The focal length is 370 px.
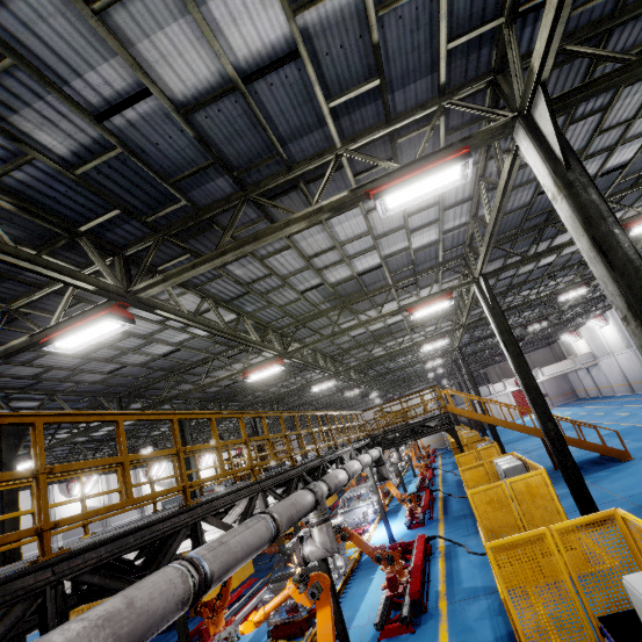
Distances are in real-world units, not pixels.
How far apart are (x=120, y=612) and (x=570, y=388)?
196 ft

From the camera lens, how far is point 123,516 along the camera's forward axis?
105 feet

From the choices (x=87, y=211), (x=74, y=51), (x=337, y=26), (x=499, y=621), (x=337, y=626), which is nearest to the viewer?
(x=74, y=51)

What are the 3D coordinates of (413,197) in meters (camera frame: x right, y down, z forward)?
(1.58, -2.06, 6.17)

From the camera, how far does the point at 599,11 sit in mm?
5565

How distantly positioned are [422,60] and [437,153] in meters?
1.32

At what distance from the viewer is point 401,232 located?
406 inches

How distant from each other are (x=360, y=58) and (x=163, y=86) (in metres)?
2.70

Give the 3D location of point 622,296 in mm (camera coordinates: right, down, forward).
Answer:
(3919, -316, 4602)

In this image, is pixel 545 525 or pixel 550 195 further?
pixel 545 525

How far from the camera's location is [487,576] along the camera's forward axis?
31.2ft

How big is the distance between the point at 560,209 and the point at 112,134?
254 inches

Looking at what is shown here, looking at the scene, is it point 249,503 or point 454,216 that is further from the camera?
point 454,216

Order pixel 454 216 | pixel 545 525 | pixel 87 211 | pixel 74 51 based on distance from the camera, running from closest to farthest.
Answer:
1. pixel 74 51
2. pixel 87 211
3. pixel 545 525
4. pixel 454 216

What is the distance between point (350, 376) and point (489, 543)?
62.4 ft

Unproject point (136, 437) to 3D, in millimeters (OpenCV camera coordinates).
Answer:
(-12644, 8025, 26347)

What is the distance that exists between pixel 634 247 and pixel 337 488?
7.93 metres

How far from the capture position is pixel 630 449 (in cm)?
1633

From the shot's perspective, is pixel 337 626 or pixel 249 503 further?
pixel 337 626

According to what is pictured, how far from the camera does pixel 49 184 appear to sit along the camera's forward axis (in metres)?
5.80

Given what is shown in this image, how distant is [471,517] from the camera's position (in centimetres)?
1477

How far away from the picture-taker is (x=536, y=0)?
5.07m

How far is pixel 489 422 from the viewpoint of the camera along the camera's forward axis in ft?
55.5
